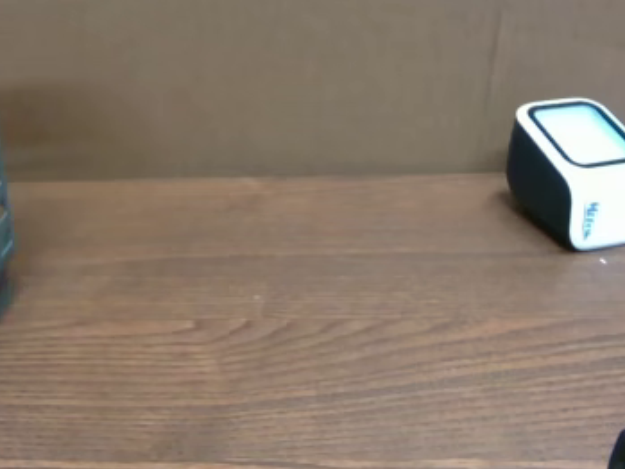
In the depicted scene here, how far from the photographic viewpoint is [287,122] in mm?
611

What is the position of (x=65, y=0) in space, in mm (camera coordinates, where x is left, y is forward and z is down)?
(241, 562, -227)

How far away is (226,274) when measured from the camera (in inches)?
17.77

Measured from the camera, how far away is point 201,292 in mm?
432

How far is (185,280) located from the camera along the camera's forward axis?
44.7 centimetres

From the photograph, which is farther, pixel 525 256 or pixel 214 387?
pixel 525 256

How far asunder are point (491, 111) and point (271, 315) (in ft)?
1.110

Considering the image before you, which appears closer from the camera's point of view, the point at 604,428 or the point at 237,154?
the point at 604,428

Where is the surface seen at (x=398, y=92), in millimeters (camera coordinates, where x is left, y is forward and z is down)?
(-85, 593, -142)

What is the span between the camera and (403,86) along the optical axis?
1.936 ft

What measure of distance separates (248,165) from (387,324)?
0.991 ft

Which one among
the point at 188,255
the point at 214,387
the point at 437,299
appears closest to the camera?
the point at 214,387

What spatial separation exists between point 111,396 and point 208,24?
37.9 centimetres

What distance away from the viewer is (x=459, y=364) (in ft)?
1.176

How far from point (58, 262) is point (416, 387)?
0.309 m

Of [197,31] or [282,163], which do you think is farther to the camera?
[282,163]

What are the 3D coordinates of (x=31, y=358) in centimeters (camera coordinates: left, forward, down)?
(18.3, 36.7, 8.1)

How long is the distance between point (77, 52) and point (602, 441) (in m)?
0.608

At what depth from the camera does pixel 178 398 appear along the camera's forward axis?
0.335 metres

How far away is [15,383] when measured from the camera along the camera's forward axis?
345 millimetres

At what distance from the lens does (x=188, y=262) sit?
46.9cm

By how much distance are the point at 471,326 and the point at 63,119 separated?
18.64 inches

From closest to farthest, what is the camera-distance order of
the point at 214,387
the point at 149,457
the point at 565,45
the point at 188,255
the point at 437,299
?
the point at 149,457, the point at 214,387, the point at 437,299, the point at 188,255, the point at 565,45
